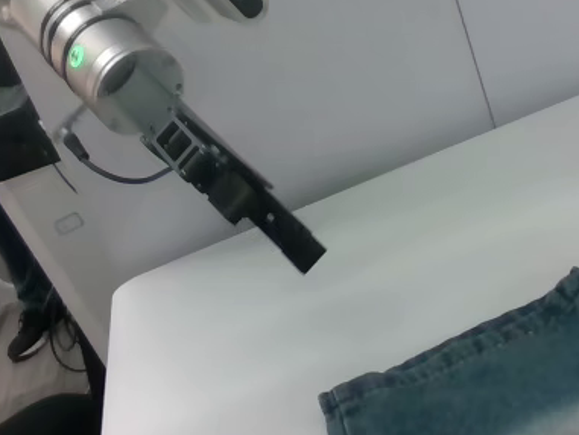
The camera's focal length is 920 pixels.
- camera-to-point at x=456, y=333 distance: 56.2 cm.
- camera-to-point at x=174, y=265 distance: 86.9 cm.
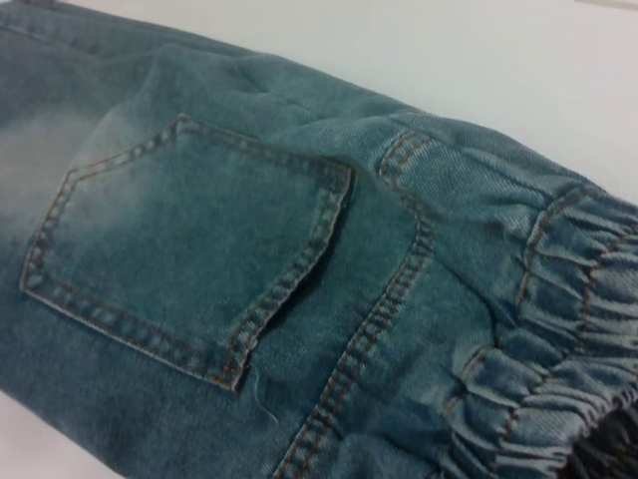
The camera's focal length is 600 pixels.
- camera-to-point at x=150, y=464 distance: 24.5 cm.
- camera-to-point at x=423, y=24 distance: 33.7 cm.
